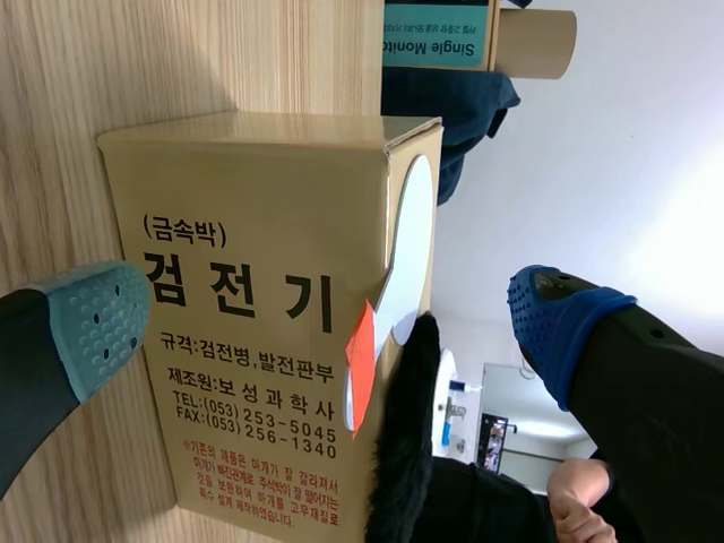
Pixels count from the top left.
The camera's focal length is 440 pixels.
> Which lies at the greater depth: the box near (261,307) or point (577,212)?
point (577,212)
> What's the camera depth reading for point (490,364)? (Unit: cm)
266.3 centimeters
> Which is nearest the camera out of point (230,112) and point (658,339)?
point (658,339)
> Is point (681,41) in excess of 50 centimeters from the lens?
yes
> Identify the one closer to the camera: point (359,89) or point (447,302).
point (359,89)
